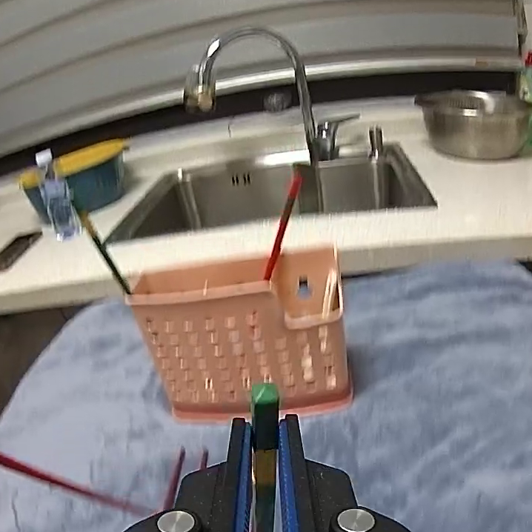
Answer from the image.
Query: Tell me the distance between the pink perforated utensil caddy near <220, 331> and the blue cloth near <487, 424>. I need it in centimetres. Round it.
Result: 25
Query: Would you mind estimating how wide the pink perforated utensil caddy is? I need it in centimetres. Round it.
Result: 18
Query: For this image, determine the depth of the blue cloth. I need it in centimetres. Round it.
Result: 37
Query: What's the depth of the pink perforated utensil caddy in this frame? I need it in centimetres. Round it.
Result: 39
